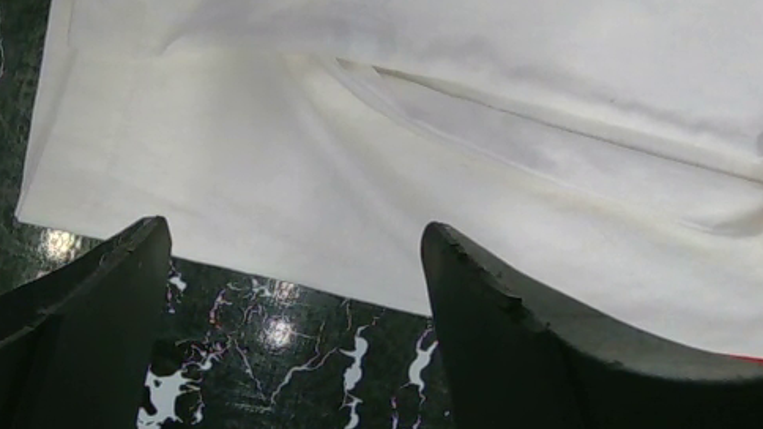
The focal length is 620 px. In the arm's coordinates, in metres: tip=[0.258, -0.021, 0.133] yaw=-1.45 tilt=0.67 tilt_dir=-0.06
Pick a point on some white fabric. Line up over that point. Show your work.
White fabric: pixel (298, 167)
Where the gripper would land: (258, 143)
Gap right in the picture: about 0.018 m
Gap up in the picture: about -0.011 m
Picture right, in the arm's axes = (cos(yaw), sin(yaw)) = (cos(-1.45), sin(-1.45)) = (0.121, -0.993)
Picture up, in the arm's axes = (-sin(yaw), cos(yaw)) = (0.993, 0.121)
Move = gap right * picture right + gap up * picture up = 0.018 * (0.121, -0.993) + (-0.011) * (0.993, 0.121) = (-0.009, -0.019) m
Goal = tip + move = (0.258, -0.021) + (-0.009, -0.019) = (0.249, -0.040) m
Length of the move = sqrt((-0.009)^2 + (-0.019)^2) = 0.021 m
Lined up before the move (within 0.02 m)? 0.021 >= 0.02, so no
